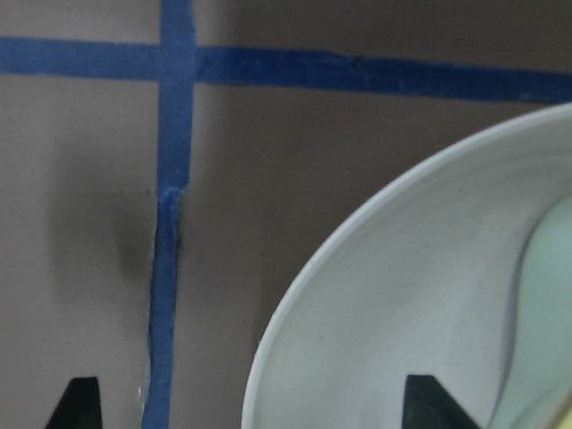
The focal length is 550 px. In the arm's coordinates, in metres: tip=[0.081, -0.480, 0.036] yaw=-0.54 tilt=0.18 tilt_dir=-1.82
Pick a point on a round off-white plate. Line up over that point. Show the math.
Round off-white plate: pixel (407, 292)
Going straight down, the gripper lands at: (241, 336)
Gap right in the picture: about 0.057 m
Gap up in the picture: about 0.014 m
Picture right, in the arm's axes = (cos(yaw), sin(yaw)) = (cos(-0.54), sin(-0.54)) = (0.858, -0.514)
Picture up, in the arm's axes = (-sin(yaw), cos(yaw)) = (0.514, 0.858)
Move = gap right * picture right + gap up * picture up = 0.057 * (0.858, -0.514) + 0.014 * (0.514, 0.858) = (0.056, -0.017) m
Goal = tip + move = (0.081, -0.480) + (0.056, -0.017) = (0.137, -0.497) m
Length of the move = sqrt(0.056^2 + (-0.017)^2) = 0.059 m
Lined up already (within 0.02 m)? 0.059 >= 0.02, so no
